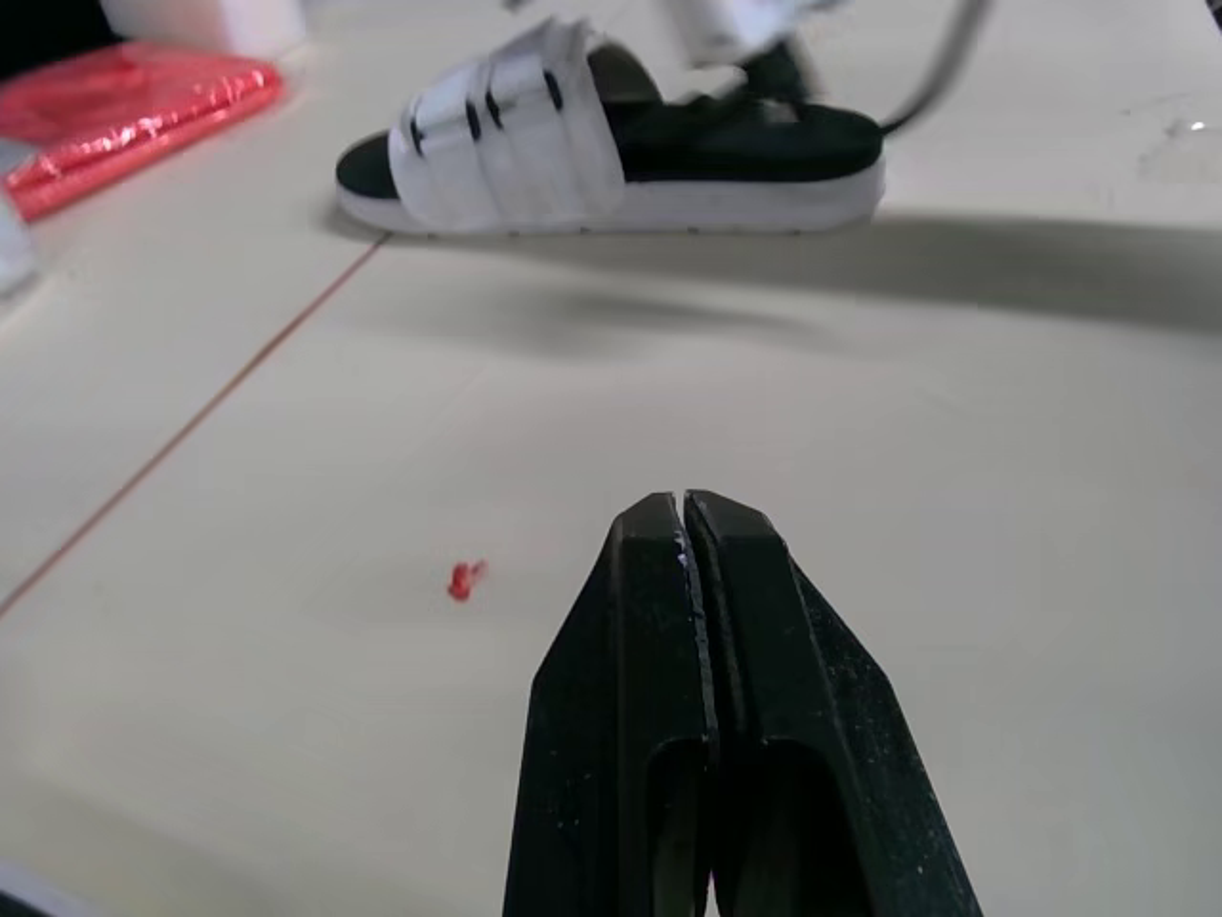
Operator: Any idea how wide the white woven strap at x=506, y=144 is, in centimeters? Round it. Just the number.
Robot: 6
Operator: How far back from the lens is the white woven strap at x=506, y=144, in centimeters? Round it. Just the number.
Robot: 29
